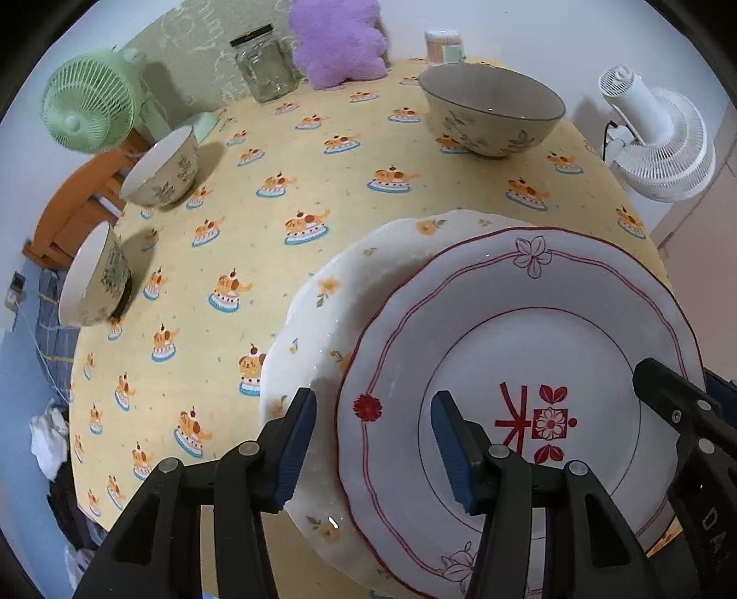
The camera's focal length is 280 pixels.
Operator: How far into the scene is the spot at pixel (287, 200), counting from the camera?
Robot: 23 cm
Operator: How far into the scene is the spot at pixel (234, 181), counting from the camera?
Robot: 26 cm
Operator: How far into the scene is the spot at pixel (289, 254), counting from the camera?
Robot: 21 cm
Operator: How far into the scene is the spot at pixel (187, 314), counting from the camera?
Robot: 21 cm
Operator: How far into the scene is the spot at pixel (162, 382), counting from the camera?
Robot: 19 cm
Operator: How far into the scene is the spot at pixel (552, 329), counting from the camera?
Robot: 12 cm
